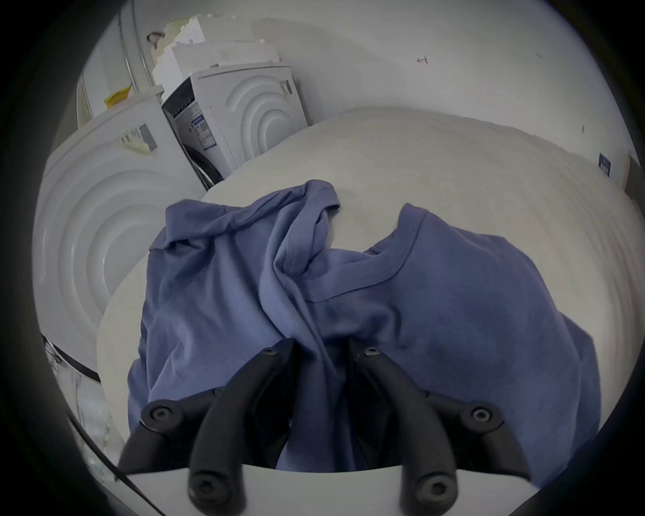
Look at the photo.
Input: Please tell me whether the surface at x=291, y=217 or the surface at x=212, y=340 is farther from the camera.
Output: The surface at x=291, y=217
Input: Depth check: which is nearer the camera, the surface at x=302, y=298 or the surface at x=315, y=246?
Output: The surface at x=302, y=298
Input: Would the surface at x=263, y=219 be more than 400 mm from the camera in this shot? (Y/N)
Output: N
Input: How far is the surface at x=251, y=211 from me, looking through this camera?
Output: About 191 mm
Input: What's the distance to the surface at x=284, y=221 from the camera position?
Output: About 174 mm
